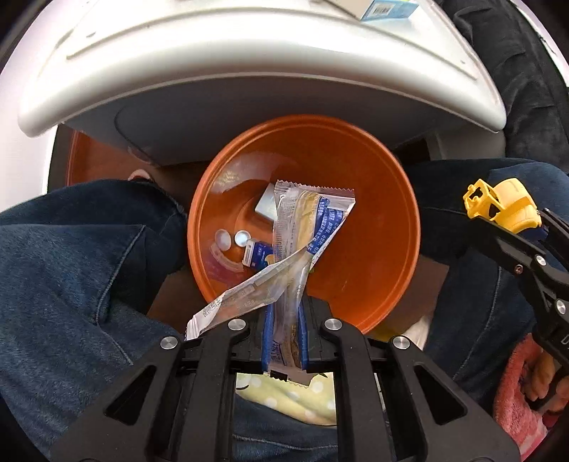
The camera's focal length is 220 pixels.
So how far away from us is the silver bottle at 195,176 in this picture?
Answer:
No silver bottle in this image
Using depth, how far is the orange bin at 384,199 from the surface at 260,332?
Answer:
237 mm
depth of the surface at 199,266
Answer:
175 mm
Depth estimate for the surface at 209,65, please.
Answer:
104 mm
